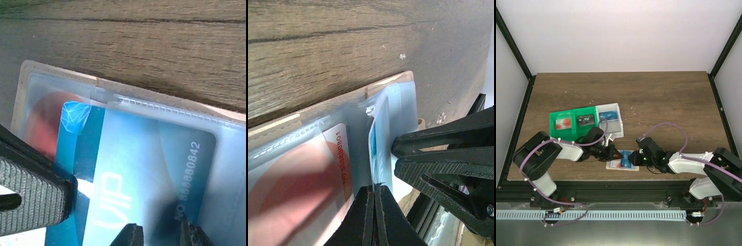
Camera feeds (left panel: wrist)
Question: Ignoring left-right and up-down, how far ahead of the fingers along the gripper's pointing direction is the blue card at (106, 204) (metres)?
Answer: 0.014

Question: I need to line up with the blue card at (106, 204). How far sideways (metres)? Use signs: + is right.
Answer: -0.020

